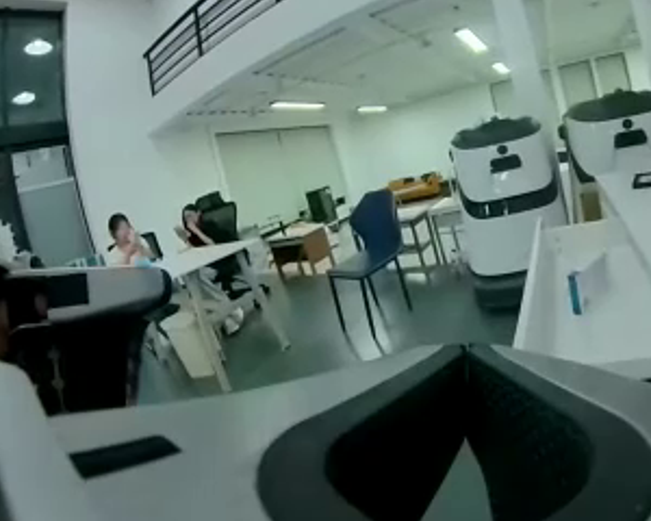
Report the depth value at the point seen at (623, 333). In cm, please. A rough figure will do. Spell it out. thirty-nine centimetres
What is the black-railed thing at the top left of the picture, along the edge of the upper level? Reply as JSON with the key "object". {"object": "railing"}
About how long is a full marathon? A full marathon is about 42.2 kilometres long.
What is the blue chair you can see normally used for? Sitting on
How much is the distance from the surface at (270, 170) to the point seen at (623, 333), in cm? A rough figure will do. Spell it out. five hundred ninety-four centimetres
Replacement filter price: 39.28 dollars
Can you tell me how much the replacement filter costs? The replacement filter costs 39.28 dollars.
i need the depth for the surface at (387, 11)
In cm, please. A rough figure will do. Spell it out. two hundred seventy-eight centimetres
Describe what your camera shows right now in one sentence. A bright, white-walled room with two people sitting by a table on the left, a blue chair in the middle, and tall white-and-black machines on the right.
Between the surface at (391, 174) and the surface at (524, 211), which is nearer the lens? the surface at (524, 211)
